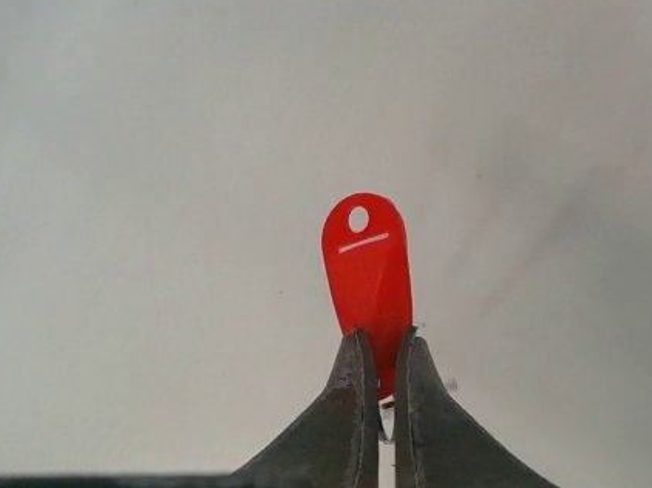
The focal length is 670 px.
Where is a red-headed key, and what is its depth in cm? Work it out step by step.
Location: (363, 235)
Edges: (334, 300), (409, 292)
Size in pixels = √((409 - 334)² + (300 - 292)²) = 75 px
Real size ≈ 1.7 cm
Distance from the camera = focal length · real size / size in pixels = 670 · 1.7 / 75 = 15.2 cm
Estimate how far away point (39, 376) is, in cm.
28.6
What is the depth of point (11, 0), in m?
0.333
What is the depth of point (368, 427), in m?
0.098
